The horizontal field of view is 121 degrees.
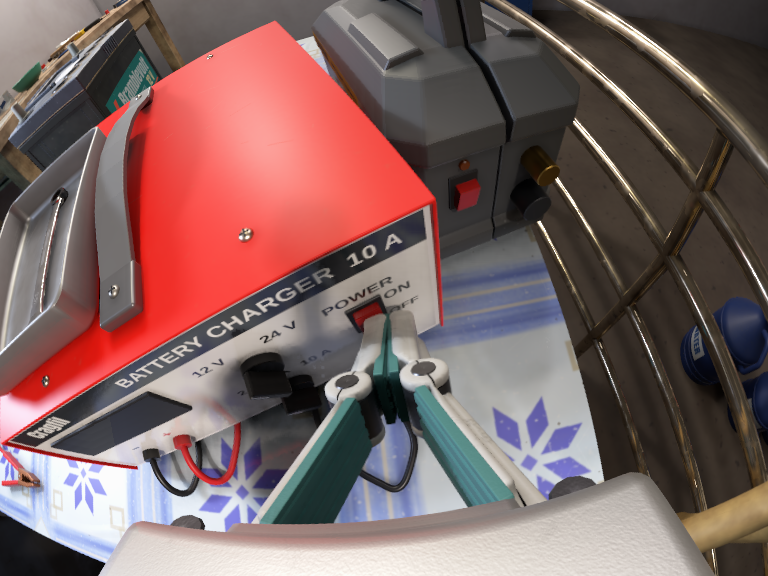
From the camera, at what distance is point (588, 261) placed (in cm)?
102.9

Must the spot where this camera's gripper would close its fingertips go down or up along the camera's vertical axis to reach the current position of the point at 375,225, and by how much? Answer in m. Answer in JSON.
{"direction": "up", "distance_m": 0.052}

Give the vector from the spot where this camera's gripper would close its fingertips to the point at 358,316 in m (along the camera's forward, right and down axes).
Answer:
(0.009, -0.017, -0.014)

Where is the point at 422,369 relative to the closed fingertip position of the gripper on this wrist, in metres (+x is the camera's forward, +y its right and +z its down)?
(-0.050, 0.009, -0.001)

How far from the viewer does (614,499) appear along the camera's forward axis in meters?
0.04

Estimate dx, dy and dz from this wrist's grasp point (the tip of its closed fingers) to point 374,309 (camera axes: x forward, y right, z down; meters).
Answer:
(0.009, -0.009, -0.018)

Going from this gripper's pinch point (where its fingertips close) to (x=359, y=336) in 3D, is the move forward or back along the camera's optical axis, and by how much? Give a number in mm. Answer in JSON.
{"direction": "forward", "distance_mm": 40}

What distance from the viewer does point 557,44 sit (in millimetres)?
476

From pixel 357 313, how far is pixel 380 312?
1.2 centimetres

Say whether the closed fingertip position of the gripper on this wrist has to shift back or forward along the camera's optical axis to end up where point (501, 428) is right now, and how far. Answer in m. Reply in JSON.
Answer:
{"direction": "forward", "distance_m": 0.054}

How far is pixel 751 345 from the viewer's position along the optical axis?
0.56 metres

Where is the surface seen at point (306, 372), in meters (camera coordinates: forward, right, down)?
(0.219, -0.048, 0.053)

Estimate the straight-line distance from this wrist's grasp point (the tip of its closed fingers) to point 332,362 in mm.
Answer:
68

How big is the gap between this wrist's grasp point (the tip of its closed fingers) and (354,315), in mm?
26

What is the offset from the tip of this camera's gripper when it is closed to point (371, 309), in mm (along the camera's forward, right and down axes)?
(10, -10, -18)

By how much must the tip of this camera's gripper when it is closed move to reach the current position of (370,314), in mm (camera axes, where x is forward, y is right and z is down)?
(9, -11, -15)

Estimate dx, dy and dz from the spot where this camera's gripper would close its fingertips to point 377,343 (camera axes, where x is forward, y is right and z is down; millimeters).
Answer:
(-22, -7, -5)

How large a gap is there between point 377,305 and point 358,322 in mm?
13

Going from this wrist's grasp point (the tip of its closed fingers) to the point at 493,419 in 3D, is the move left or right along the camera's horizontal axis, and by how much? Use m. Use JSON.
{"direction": "right", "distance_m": 0.070}
